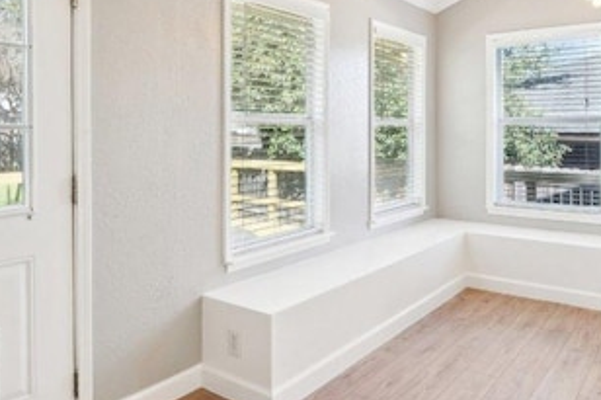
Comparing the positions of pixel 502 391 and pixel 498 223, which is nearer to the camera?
pixel 502 391

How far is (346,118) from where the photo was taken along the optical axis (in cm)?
382

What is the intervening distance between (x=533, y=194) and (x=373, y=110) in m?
1.71

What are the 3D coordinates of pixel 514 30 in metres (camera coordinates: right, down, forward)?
(1.84, -1.48, 4.48)

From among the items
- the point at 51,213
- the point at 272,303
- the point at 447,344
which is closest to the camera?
the point at 51,213

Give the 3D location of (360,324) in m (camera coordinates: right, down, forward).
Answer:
(0.35, 0.71, 3.26)

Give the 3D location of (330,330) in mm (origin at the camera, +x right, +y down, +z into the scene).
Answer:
(165, 692, 3018)

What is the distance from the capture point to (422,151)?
4.83m

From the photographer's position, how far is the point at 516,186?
478 centimetres

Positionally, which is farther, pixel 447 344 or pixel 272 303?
pixel 447 344

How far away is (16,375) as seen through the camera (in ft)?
7.13

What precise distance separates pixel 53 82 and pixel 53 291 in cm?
85

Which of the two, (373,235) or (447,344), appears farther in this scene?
(373,235)

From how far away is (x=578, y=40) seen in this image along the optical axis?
4278 millimetres

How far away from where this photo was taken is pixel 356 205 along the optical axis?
401 centimetres

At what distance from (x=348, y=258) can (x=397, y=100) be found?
162 cm

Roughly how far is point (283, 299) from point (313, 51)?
167 centimetres

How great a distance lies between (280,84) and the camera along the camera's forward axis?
130 inches

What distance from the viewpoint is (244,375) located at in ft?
8.99

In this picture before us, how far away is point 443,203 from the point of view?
5.11 metres

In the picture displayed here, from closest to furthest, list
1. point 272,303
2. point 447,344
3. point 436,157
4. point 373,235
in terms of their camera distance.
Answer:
point 272,303, point 447,344, point 373,235, point 436,157

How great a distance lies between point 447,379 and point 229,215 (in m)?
1.48

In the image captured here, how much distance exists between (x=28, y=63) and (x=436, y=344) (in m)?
2.78
